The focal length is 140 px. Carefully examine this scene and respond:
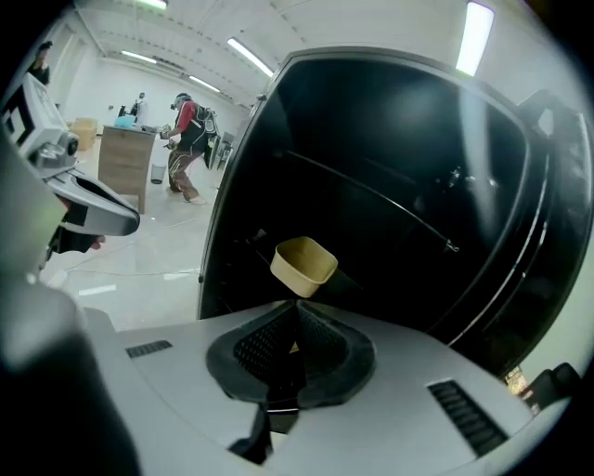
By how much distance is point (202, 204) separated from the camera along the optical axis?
162.3cm

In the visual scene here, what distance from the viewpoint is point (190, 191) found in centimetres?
166.3

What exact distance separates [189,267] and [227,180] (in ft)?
3.142

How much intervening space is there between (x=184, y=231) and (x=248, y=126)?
4.365 ft

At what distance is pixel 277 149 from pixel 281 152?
0.038ft

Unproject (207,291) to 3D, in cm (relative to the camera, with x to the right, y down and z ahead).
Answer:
(-23.7, 14.2, 31.9)

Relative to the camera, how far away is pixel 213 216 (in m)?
0.244

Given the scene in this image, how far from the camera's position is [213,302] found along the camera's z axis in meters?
0.356

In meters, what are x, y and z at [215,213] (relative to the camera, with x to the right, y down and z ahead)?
(-0.153, -0.045, 0.240)

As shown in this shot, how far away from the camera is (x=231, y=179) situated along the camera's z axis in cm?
21.0

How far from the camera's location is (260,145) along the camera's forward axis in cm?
20.0

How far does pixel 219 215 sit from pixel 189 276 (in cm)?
85.9

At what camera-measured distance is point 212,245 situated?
0.847 feet

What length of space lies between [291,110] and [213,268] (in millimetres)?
351

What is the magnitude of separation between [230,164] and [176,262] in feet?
3.274

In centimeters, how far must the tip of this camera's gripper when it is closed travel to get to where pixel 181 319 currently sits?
83.7

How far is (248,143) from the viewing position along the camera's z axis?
0.613 ft

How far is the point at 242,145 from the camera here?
188 millimetres

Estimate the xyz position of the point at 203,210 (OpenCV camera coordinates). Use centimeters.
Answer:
(-115.4, -32.8, 152.6)
